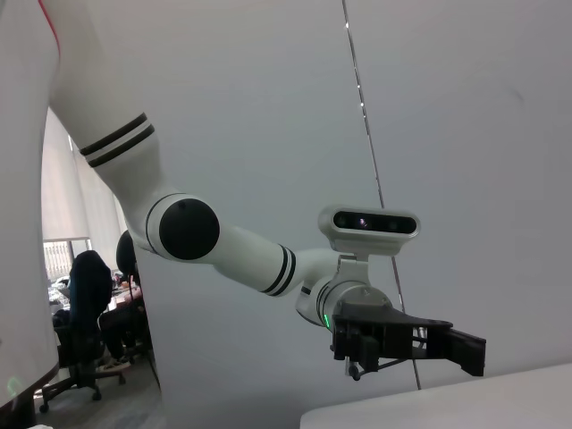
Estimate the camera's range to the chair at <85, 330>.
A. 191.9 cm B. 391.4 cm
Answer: B.
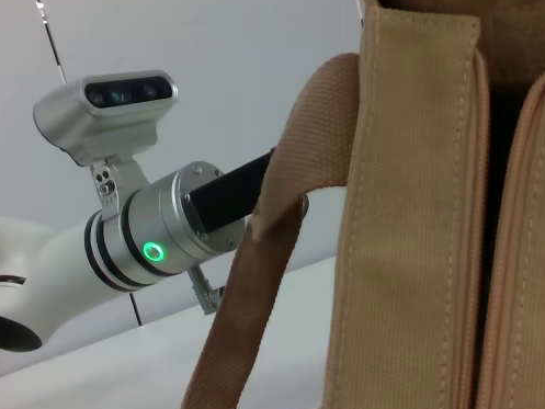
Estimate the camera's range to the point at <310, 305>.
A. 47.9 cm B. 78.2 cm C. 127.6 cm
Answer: B.
